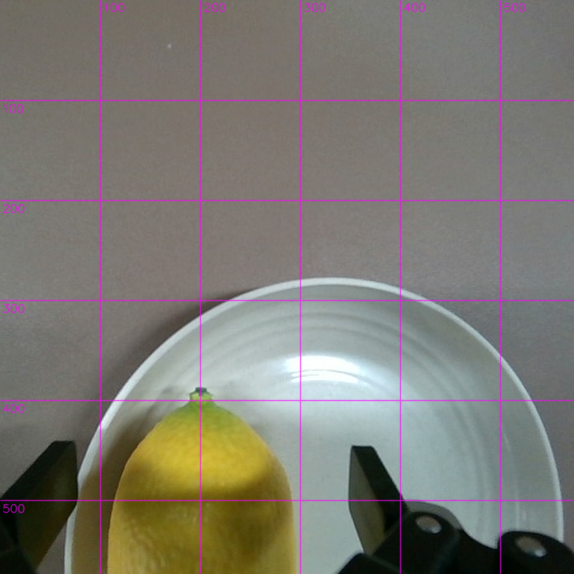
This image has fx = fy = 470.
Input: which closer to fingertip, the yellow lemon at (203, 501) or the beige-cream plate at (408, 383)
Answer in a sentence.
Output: The yellow lemon is nearer.
